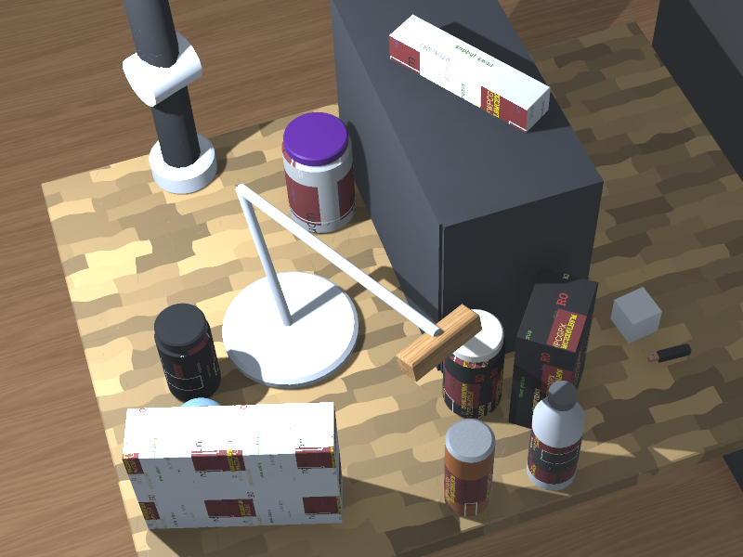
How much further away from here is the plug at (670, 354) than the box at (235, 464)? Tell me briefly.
My estimate is 0.22 meters.
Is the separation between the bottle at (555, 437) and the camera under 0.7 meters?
no
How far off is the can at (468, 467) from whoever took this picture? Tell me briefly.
It's about 1.42 meters away.
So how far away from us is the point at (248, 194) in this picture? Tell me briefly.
Estimated at 1.50 meters.
